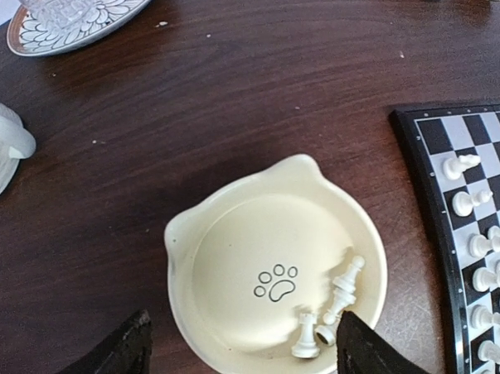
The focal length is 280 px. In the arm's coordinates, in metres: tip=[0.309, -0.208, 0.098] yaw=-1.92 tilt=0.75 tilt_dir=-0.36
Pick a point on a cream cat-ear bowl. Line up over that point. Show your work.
Cream cat-ear bowl: at (257, 254)
Going straight down, the gripper lands at: (244, 305)
Offset right in the picture ≈ 0.008 m
Offset up in the picture ≈ 0.034 m
Picture right, in the arm's axes = (cos(yaw), sin(yaw)) = (cos(-1.92), sin(-1.92)) = (-0.342, -0.940)
Picture up, in the arm's axes = (-sin(yaw), cos(yaw)) = (0.940, -0.342)
Move = offset right · picture right + offset up · picture up = 0.008 · (-0.342, -0.940) + 0.034 · (0.940, -0.342) = (0.029, -0.019) m
New position = tip + move = (0.309, -0.208) + (0.029, -0.019) = (0.338, -0.227) m
Distance to move = √(0.029² + (-0.019)²) = 0.035 m
Lined up to begin with (within 0.02 m)? 0.035 ≥ 0.02, so no
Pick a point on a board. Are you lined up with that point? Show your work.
Board: at (434, 133)
Going straight down, the gripper lands at: (244, 305)
Offset right in the picture ≈ 0.160 m
Offset up in the picture ≈ 0.124 m
Picture right, in the arm's axes = (cos(yaw), sin(yaw)) = (cos(-1.92), sin(-1.92)) = (-0.342, -0.940)
Picture up, in the arm's axes = (-sin(yaw), cos(yaw)) = (0.940, -0.342)
Move = offset right · picture right + offset up · picture up = 0.160 · (-0.342, -0.940) + 0.124 · (0.940, -0.342) = (0.062, -0.193) m
New position = tip + move = (0.309, -0.208) + (0.062, -0.193) = (0.371, -0.401) m
Distance to move = √(0.062² + (-0.193)²) = 0.203 m
Lined up (within 0.02 m)? 0.203 ≥ 0.02, so no
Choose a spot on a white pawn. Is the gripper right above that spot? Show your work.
White pawn: at (305, 348)
Going straight down, the gripper lands at: (244, 305)
Offset right in the picture ≈ 0.036 m
Offset up in the picture ≈ -0.026 m
Picture right, in the arm's axes = (cos(yaw), sin(yaw)) = (cos(-1.92), sin(-1.92)) = (-0.342, -0.940)
Picture up, in the arm's axes = (-sin(yaw), cos(yaw)) = (0.940, -0.342)
Move = offset right · picture right + offset up · picture up = 0.036 · (-0.342, -0.940) + (-0.026) · (0.940, -0.342) = (-0.037, -0.025) m
New position = tip + move = (0.309, -0.208) + (-0.037, -0.025) = (0.272, -0.233) m
Distance to move = √((-0.037)² + (-0.025)²) = 0.045 m
Lined up (within 0.02 m)? 0.045 ≥ 0.02, so no
